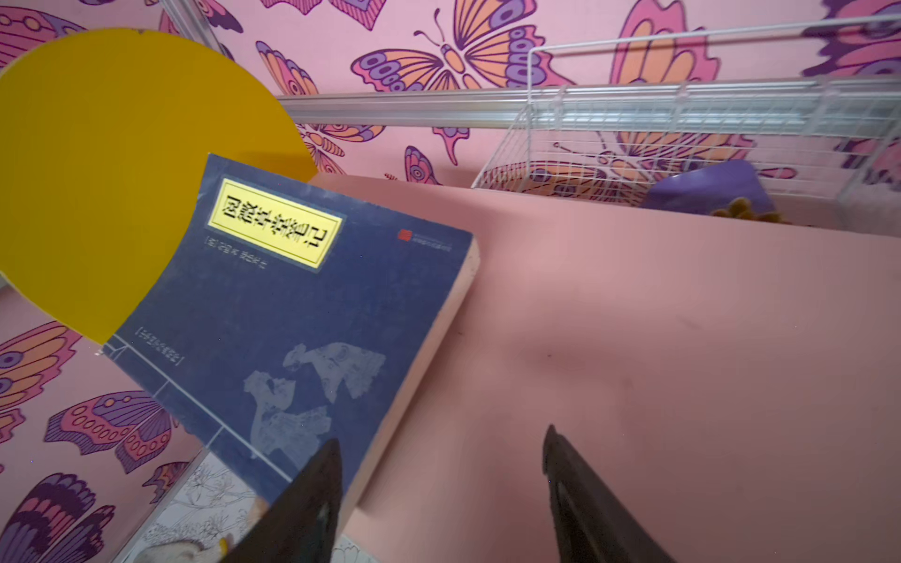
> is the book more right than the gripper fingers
No.
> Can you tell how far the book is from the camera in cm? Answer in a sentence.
The z-distance from the camera to the book is 16.2 cm.
